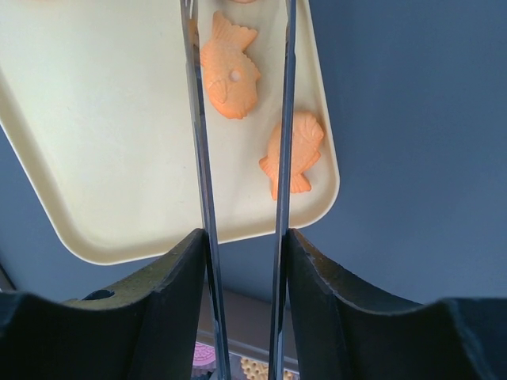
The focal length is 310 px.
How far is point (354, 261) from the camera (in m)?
0.249
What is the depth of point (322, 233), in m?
0.242
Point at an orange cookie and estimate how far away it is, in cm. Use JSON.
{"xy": [231, 75], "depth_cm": 19.1}
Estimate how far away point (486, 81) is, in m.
0.197
